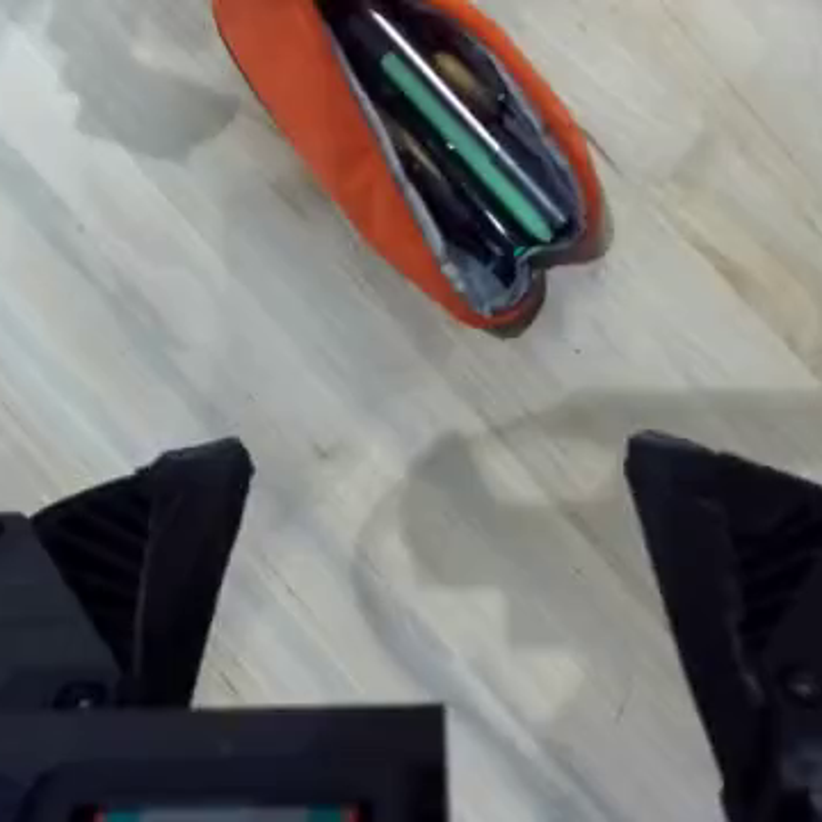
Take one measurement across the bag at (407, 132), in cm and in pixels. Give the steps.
Real size ≈ 10.3 cm
Endpoints: (332, 195), (513, 45)
Size in pixels = √((513 - 332)² + (195 - 45)²) = 235 px
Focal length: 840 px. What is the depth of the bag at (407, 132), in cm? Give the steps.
Depth = focal length × real size / size in pixels = 840 × 10.3 / 235 = 36.8 cm
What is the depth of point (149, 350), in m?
0.456
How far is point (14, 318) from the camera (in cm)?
46.7
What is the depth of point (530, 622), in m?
0.429
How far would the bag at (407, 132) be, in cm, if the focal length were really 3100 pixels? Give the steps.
Depth = focal length × real size / size in pixels = 3100 × 10.3 / 235 = 135.9 cm
